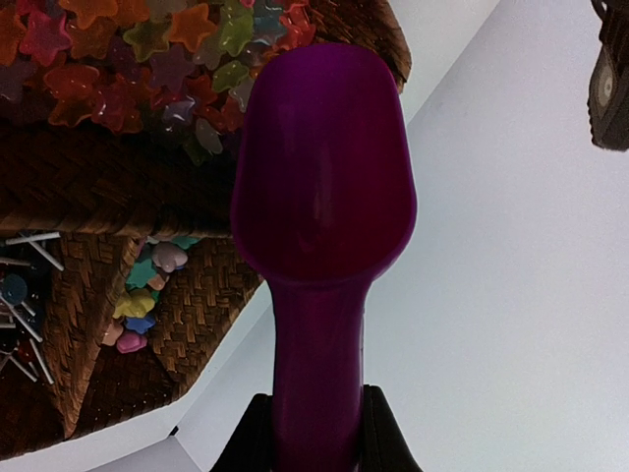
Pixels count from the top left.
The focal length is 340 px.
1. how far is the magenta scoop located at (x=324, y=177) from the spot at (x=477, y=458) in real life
Around 44.7 cm.
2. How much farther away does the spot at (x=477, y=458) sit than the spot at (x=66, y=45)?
Around 25.8 cm.
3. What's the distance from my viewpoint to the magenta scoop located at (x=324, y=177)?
Around 11.3 cm.
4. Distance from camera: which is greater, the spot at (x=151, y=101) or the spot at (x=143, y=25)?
The spot at (x=151, y=101).
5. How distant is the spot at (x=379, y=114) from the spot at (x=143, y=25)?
Around 9.9 cm.
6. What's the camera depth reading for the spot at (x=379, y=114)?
Around 11.8 cm.
